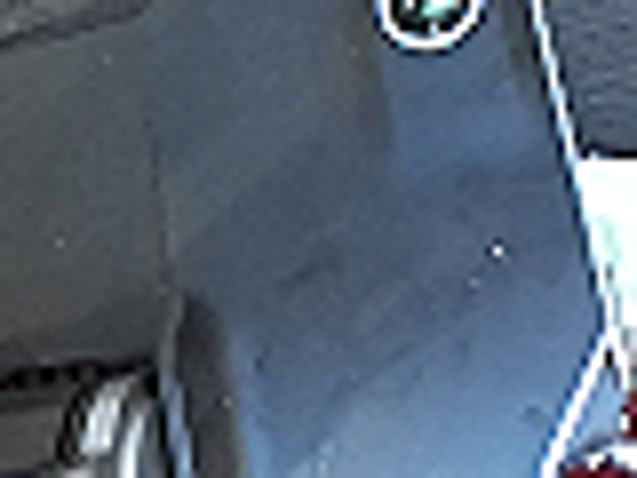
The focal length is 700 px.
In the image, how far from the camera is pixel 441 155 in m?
0.408

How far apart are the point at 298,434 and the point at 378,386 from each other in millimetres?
52

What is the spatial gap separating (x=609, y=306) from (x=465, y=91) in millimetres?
135

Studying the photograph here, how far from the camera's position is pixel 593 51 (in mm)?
672

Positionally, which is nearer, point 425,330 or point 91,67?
point 425,330

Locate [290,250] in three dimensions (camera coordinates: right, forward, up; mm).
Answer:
(-17, 410, -7)

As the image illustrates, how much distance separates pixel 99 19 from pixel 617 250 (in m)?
0.534

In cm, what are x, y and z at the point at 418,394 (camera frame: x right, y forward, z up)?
(5.2, 39.0, -8.4)

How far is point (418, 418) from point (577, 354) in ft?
0.282

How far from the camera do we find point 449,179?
40.6cm

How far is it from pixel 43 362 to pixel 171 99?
19.4 centimetres

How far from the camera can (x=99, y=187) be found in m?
0.465

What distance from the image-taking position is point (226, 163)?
0.422 meters

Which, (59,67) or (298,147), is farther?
(59,67)

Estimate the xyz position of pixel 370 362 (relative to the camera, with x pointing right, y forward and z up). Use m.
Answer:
(0.027, 0.395, -0.068)

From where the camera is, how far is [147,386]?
366 mm

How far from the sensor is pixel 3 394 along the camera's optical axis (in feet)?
1.210

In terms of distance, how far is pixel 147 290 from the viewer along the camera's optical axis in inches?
17.48

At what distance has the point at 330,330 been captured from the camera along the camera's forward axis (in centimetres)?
40.0

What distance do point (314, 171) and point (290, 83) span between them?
5.6 cm

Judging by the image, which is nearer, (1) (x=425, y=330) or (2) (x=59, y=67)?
(1) (x=425, y=330)
